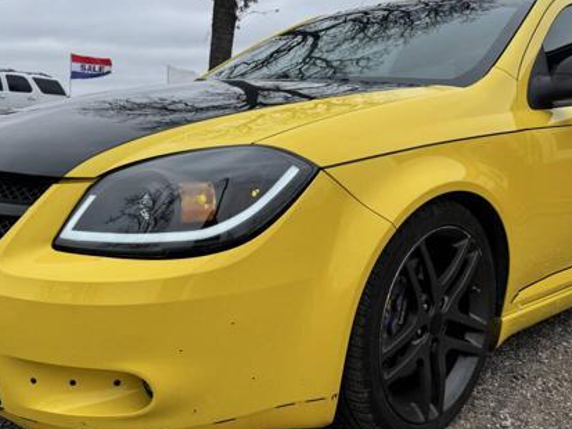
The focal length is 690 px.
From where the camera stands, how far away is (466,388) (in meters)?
2.25

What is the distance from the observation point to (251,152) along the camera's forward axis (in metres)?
1.71

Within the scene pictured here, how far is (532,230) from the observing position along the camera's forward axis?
2385 millimetres

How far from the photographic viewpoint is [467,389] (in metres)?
2.26

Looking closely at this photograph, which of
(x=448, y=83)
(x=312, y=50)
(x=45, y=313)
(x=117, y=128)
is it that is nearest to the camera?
(x=45, y=313)

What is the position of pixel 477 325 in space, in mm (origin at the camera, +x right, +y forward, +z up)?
(628, 2256, -366)

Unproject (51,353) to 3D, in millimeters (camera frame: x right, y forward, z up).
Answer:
(-532, 1588, -317)

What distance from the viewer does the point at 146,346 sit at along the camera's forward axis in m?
1.55

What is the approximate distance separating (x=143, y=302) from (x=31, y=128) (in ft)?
2.64

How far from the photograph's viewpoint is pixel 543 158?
7.86 feet

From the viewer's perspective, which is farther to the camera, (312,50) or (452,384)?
(312,50)

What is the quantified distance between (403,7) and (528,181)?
1.17 meters

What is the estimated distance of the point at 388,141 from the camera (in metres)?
1.89

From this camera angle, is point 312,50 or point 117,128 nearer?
point 117,128

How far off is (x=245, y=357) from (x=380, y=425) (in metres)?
0.54

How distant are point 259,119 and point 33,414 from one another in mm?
937

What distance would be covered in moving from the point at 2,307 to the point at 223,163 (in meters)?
0.61

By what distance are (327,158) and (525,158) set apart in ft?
2.99

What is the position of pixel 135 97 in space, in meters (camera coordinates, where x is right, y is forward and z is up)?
(-0.52, 2.39, 0.40)

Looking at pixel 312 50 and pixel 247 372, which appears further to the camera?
pixel 312 50

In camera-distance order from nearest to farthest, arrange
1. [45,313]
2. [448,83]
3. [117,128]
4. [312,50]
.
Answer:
[45,313]
[117,128]
[448,83]
[312,50]

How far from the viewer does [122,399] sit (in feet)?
5.35

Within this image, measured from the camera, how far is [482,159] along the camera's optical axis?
84.4 inches
